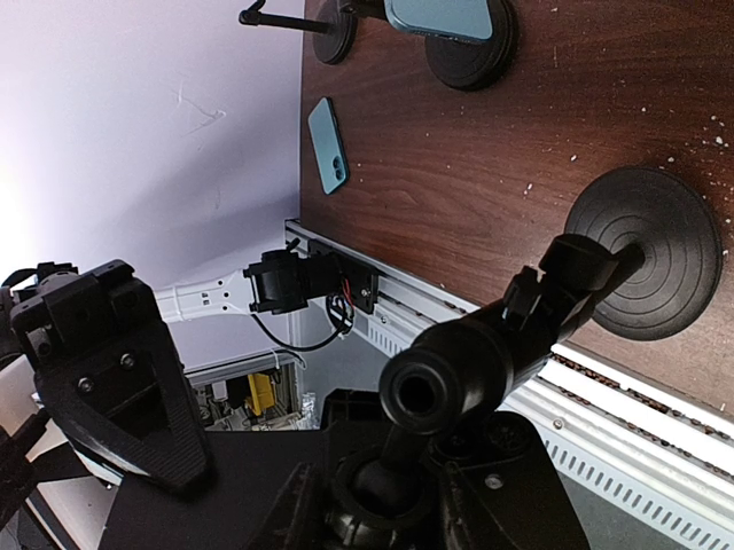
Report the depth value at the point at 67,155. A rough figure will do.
19 in
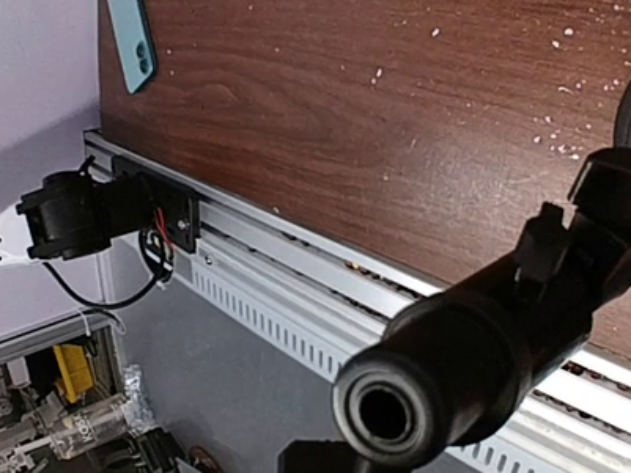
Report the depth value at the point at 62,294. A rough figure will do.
31 in
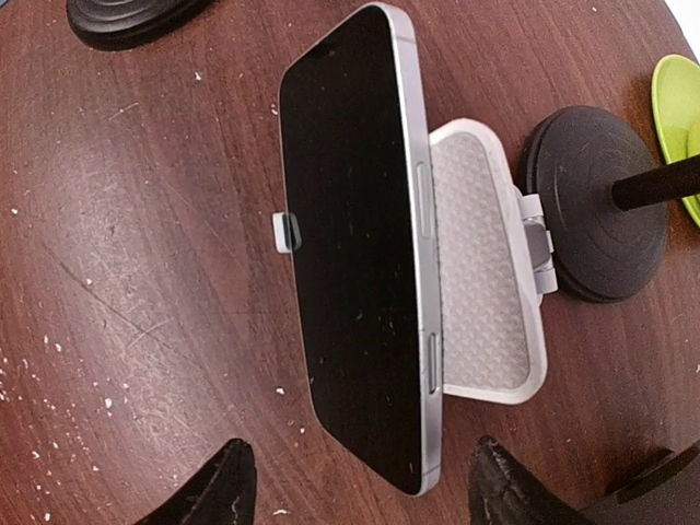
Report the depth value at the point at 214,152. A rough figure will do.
6 in
